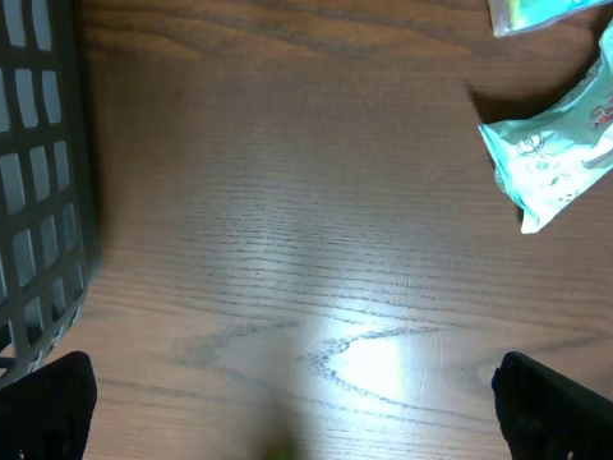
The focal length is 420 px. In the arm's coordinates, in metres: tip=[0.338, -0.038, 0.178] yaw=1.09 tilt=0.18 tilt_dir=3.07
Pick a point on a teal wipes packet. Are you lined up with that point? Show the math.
Teal wipes packet: at (556, 151)
Going straight down, the gripper lands at: (310, 199)
Error right in the picture ≈ 0.129 m
Error up in the picture ≈ 0.038 m
Picture right, in the arm's axes = (cos(yaw), sin(yaw)) = (cos(1.09), sin(1.09)) = (0.462, 0.887)
Picture up, in the arm's axes = (-sin(yaw), cos(yaw)) = (-0.887, 0.462)
Move = error right * picture right + error up * picture up = 0.129 * (0.462, 0.887) + 0.038 * (-0.887, 0.462) = (0.026, 0.132) m
Target = tip + move = (0.338, -0.038) + (0.026, 0.132) = (0.364, 0.094) m
Length of the move = sqrt(0.026^2 + 0.132^2) = 0.135 m
Lined up (within 0.02 m)? 0.135 >= 0.02, so no
